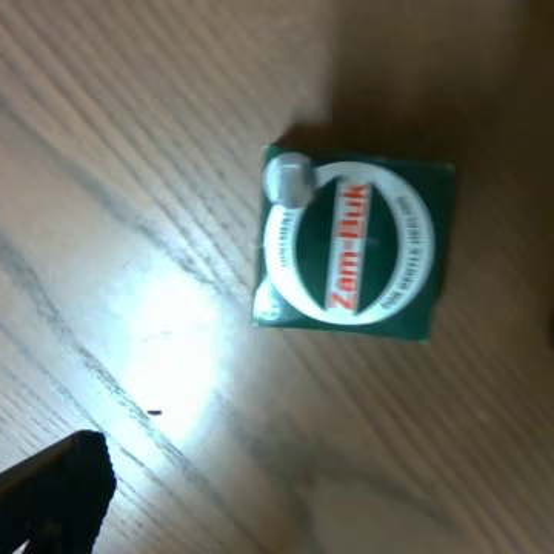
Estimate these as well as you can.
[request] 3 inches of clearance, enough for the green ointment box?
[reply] Yep.
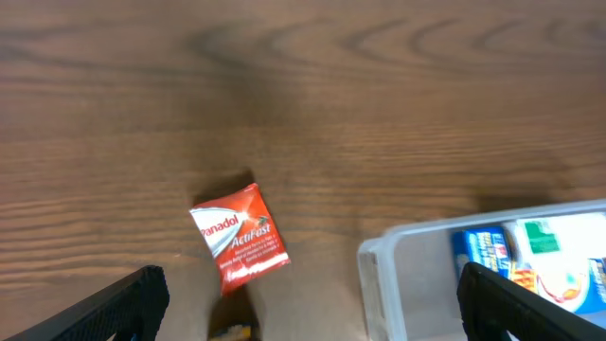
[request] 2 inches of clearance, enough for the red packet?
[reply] Nope.
